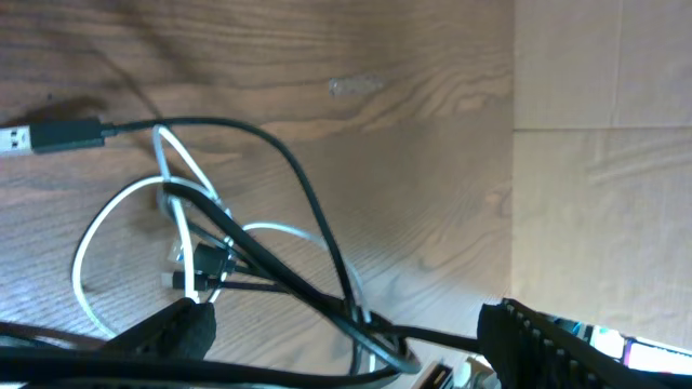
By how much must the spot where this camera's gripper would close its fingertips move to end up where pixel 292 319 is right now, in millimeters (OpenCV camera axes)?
(-48, 76, 213)

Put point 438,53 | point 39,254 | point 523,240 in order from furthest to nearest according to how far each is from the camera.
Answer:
point 523,240
point 438,53
point 39,254

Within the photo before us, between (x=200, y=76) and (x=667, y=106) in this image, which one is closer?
(x=200, y=76)

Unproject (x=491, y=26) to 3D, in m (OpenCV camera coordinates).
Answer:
(0.243, -0.287, 0.594)

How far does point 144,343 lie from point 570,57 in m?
0.782

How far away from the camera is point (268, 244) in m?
0.281

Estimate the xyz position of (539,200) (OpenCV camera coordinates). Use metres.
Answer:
(0.400, 0.012, 0.735)

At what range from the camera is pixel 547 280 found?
2.506ft

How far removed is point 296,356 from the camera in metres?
0.316

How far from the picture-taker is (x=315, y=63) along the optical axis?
30.0 cm

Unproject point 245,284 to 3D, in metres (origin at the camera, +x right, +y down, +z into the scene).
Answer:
(-0.078, 0.068, 0.266)

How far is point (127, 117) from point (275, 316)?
0.185 metres

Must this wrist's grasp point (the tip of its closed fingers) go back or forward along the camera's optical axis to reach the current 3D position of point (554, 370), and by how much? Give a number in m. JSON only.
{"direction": "back", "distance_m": 0.027}

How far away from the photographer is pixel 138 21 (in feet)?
0.643

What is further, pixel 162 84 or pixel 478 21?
pixel 478 21

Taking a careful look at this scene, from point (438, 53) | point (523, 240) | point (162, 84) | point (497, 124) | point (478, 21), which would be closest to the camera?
point (162, 84)

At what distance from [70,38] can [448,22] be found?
1.429 feet

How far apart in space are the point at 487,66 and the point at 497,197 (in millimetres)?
254

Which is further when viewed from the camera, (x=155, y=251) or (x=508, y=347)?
(x=155, y=251)

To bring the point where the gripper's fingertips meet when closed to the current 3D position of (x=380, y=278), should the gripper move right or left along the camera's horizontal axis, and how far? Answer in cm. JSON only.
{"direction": "right", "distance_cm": 3.7}

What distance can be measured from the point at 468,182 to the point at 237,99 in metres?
0.432

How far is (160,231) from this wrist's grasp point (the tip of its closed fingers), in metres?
0.168

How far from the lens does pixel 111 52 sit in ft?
0.618

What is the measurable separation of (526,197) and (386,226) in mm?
481

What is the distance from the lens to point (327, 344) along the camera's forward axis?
346mm

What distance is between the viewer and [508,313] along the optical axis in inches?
3.42

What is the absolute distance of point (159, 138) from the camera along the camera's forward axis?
211 millimetres
